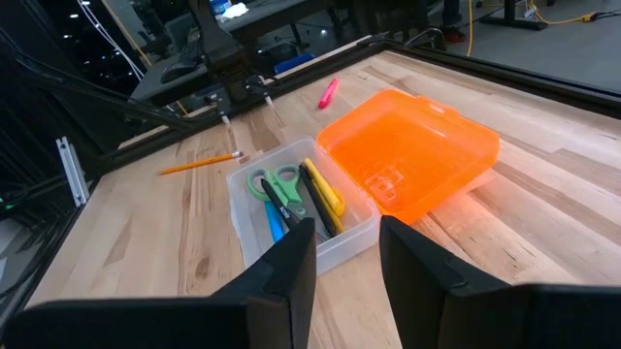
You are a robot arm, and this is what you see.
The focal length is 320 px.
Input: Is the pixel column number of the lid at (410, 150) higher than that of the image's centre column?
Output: Yes
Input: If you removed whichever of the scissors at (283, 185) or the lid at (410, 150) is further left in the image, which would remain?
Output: The lid
